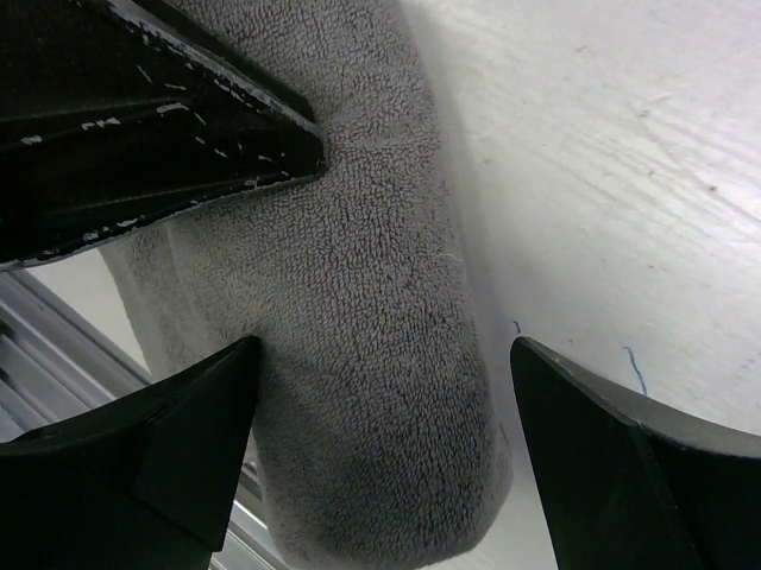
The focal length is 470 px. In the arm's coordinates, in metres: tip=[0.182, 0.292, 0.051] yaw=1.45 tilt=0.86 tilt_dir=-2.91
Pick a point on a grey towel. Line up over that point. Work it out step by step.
Grey towel: pixel (382, 450)
Spot straight below the gripper: (385, 348)
Error right in the picture ≈ 0.008 m
Error up in the picture ≈ -0.024 m
Picture right, in the arm's axes = (cos(yaw), sin(yaw)) = (cos(1.45), sin(1.45)) = (0.121, 0.993)
Picture up, in the arm's axes = (-sin(yaw), cos(yaw)) = (-0.993, 0.121)
Move = error right × picture right + error up × picture up = 0.008 × (0.121, 0.993) + (-0.024) × (-0.993, 0.121) = (0.025, 0.005) m
Target = tip + move = (0.182, 0.292) + (0.025, 0.005) = (0.207, 0.297) m
Length of the move = √(0.025² + 0.005²) = 0.025 m
Already lined up (within 0.02 m)? 0.025 ≥ 0.02, so no
